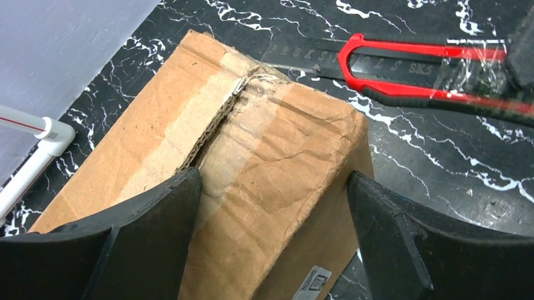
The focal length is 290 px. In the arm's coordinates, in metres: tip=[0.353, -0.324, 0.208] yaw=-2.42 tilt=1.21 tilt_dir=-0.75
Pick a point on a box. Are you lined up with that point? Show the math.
Box: pixel (272, 137)
Going straight down, the gripper lands at: (273, 176)
Gap right in the picture ≈ 0.005 m
Gap up in the picture ≈ 0.014 m
Picture right, in the arm's axes = (cos(yaw), sin(yaw)) = (cos(-2.42), sin(-2.42)) = (-0.751, -0.661)
Picture up, in the arm's axes = (-sin(yaw), cos(yaw)) = (0.661, -0.751)
Move = gap right * picture right + gap up * picture up = 0.005 * (-0.751, -0.661) + 0.014 * (0.661, -0.751) = (0.005, -0.014) m
New position = tip + move = (0.353, -0.324) + (0.005, -0.014) = (0.358, -0.338) m
Distance to move = sqrt(0.005^2 + (-0.014)^2) = 0.015 m
Lined up (within 0.02 m)? 0.015 < 0.02, so yes
